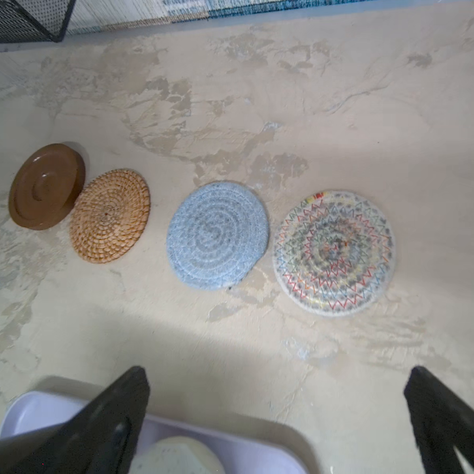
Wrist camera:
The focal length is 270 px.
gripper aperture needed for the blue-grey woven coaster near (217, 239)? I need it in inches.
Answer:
About 4.2 in
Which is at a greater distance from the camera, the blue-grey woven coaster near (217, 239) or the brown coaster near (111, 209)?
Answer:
The brown coaster
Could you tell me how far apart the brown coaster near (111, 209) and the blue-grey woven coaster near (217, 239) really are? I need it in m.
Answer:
About 0.143 m
